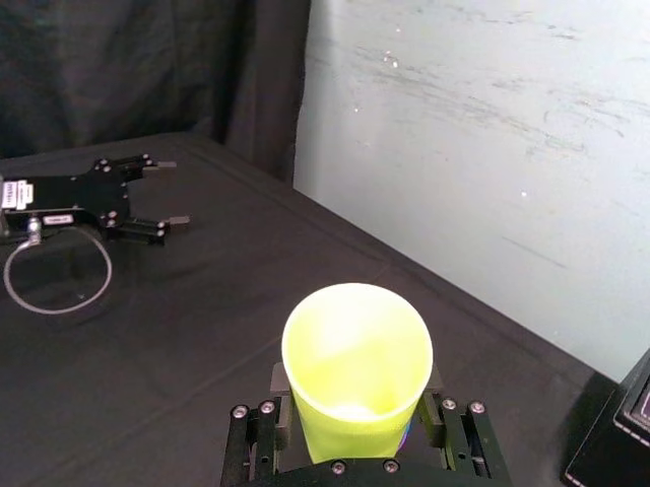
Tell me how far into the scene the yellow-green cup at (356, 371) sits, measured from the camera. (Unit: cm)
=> It's about 18.8 cm away.
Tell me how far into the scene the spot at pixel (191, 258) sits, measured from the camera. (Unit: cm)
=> It's about 50.1 cm away.
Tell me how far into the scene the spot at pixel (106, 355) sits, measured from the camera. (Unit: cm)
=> It's about 36.9 cm away.
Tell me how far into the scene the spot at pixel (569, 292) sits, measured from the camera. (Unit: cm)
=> It's about 65.6 cm away.
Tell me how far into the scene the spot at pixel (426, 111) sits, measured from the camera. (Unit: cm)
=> It's about 74.4 cm away.
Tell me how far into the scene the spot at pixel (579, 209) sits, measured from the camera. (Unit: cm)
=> It's about 60.4 cm away.
